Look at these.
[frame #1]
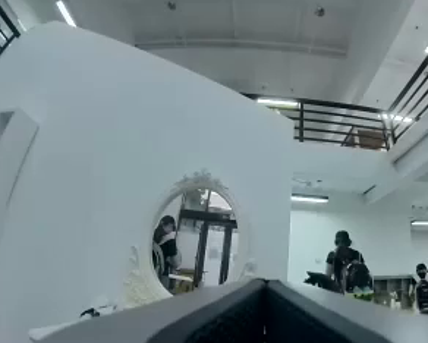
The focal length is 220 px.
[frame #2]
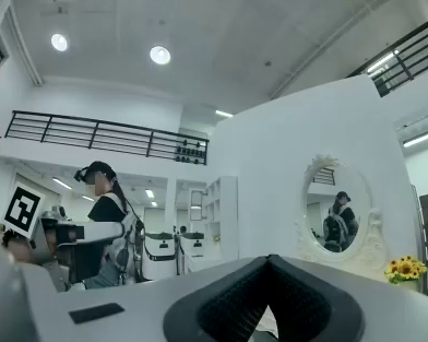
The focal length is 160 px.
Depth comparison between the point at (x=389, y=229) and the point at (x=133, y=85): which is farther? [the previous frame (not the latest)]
the point at (x=389, y=229)
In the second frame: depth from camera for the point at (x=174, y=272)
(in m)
approximately 2.96 m
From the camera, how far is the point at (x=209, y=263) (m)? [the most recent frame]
approximately 1.99 m
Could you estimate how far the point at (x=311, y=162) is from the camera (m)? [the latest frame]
approximately 1.00 m
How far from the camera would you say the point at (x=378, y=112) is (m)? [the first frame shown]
approximately 3.04 m
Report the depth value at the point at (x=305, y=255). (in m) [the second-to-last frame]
approximately 3.41 m
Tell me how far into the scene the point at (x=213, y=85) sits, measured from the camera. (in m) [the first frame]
approximately 1.53 m
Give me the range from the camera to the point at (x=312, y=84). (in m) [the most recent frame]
approximately 4.45 m
